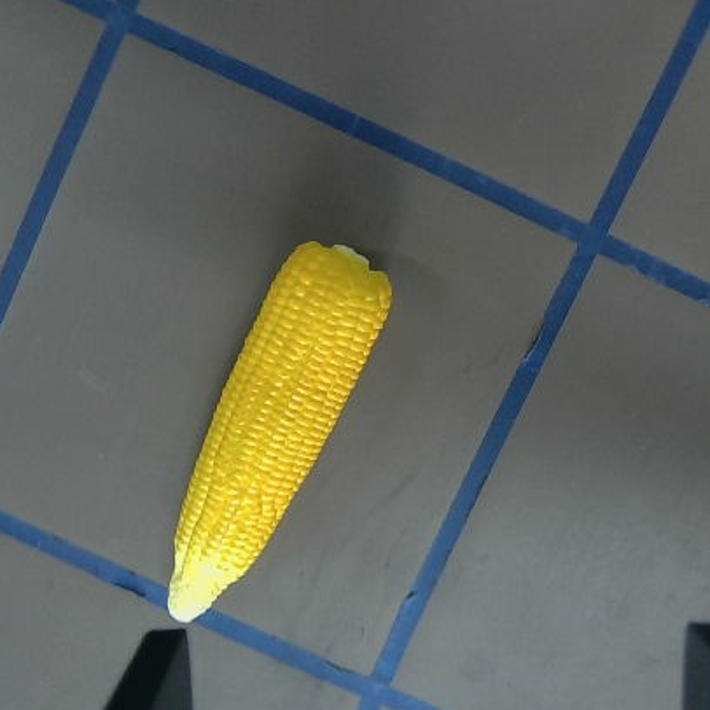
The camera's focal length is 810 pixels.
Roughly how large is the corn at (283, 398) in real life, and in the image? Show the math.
Actual size ≈ 18.4 cm
Edges: (180, 620), (352, 251)
Apparent size = √((352 − 180)² + (620 − 251)²) = 407 px
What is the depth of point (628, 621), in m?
0.388
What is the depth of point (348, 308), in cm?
33.2
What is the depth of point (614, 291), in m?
0.374
